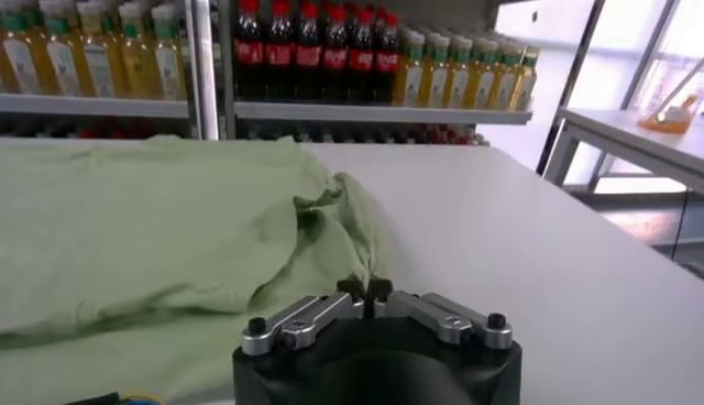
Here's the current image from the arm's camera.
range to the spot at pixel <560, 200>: 17.5 inches
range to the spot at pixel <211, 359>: 9.2 inches
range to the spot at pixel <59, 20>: 30.5 inches
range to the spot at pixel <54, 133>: 39.0 inches
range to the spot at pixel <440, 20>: 50.2 inches
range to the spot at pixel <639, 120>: 35.0 inches
